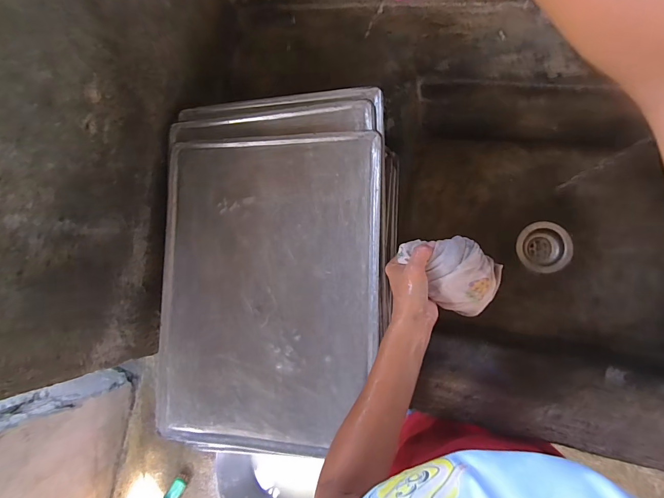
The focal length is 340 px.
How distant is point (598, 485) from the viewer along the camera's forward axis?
205mm

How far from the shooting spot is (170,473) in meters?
1.397

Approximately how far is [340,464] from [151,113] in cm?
55.3

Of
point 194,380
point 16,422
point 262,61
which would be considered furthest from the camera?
point 16,422

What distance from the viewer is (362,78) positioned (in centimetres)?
61.8

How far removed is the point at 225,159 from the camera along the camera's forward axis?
0.526 m

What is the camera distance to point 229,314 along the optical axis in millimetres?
511

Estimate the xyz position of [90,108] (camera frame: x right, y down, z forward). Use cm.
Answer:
(-30.7, -17.9, 43.3)

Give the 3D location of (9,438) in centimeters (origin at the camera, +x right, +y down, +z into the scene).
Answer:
(-91.7, 53.8, 96.8)

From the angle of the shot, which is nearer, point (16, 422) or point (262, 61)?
point (262, 61)

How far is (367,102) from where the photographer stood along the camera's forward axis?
19.36 inches

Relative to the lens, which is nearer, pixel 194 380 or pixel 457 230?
pixel 194 380

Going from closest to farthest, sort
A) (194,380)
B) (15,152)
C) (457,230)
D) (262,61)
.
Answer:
(15,152)
(194,380)
(262,61)
(457,230)

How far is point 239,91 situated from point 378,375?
597 mm

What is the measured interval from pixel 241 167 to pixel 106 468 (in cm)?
149.3

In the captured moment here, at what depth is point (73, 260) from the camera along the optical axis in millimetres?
441

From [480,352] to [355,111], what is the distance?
41.8 cm

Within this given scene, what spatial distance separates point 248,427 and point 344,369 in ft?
0.552

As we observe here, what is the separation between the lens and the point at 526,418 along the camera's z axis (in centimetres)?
51.4

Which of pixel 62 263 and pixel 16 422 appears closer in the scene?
pixel 62 263

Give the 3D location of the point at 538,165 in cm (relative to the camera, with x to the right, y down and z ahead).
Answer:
(44.1, -17.9, 72.8)

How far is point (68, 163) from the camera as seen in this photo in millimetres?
416

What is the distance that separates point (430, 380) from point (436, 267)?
244mm
